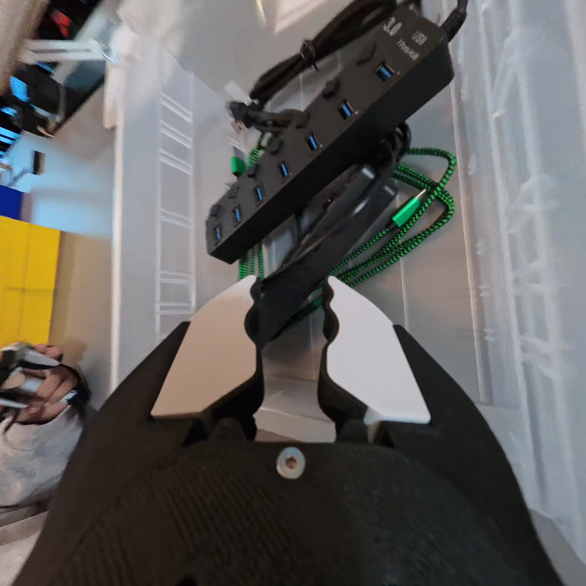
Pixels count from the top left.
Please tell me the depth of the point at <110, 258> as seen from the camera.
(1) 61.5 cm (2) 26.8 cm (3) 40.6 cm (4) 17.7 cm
3
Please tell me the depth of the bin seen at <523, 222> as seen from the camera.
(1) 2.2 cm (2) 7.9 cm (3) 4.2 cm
2
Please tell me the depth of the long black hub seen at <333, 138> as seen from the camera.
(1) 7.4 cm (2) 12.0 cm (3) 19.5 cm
2
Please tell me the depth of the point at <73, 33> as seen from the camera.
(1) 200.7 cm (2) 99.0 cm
1
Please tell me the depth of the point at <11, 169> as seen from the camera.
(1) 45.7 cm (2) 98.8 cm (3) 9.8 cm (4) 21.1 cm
2
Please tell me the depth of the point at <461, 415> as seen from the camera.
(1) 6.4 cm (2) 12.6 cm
1
